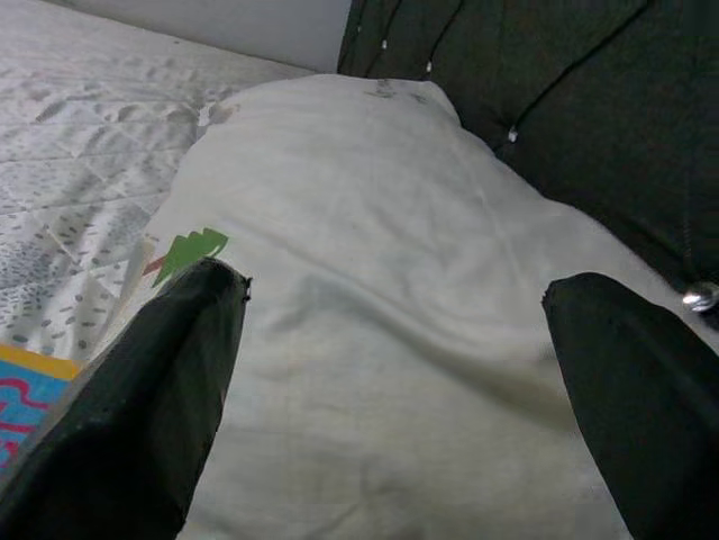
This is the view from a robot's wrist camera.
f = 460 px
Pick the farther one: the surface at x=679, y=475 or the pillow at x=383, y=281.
pillow at x=383, y=281
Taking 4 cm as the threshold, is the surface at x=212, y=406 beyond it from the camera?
Yes
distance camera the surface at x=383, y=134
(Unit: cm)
33.2
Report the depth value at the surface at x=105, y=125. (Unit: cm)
65.1
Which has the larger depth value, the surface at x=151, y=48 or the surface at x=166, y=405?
surface at x=151, y=48
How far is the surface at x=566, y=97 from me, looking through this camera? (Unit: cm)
41.3
